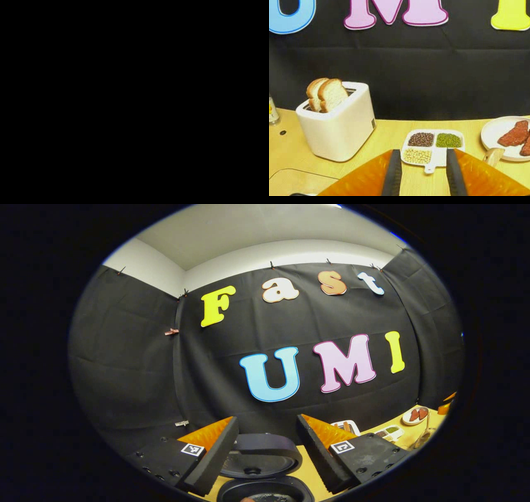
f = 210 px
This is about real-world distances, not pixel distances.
> Point (441, 59) from point (329, 71), distance?
40.6 cm
> is point (521, 170) nearer to camera compared to point (441, 59)
yes
> Between point (281, 44) and point (344, 143), what's closest to the camera?
point (344, 143)
> how far away is point (509, 35) from the camera in this shot
59.6 cm
> Distance between point (521, 170) and point (344, 143) please
41.4 cm
> I need the actual distance from point (281, 44) to point (509, 35), not the on-screen one.
85.4 cm
